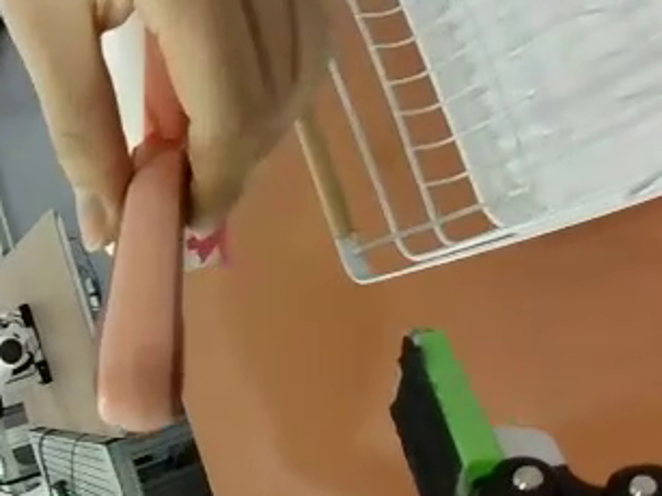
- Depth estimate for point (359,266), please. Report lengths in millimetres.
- 471 millimetres
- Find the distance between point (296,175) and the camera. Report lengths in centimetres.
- 73.1 centimetres
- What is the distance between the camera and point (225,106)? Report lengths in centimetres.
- 21.1 centimetres
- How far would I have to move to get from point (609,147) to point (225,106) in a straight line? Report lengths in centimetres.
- 32.1 centimetres
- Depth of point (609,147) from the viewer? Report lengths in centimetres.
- 46.0 centimetres
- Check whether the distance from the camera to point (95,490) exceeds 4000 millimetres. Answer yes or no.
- No
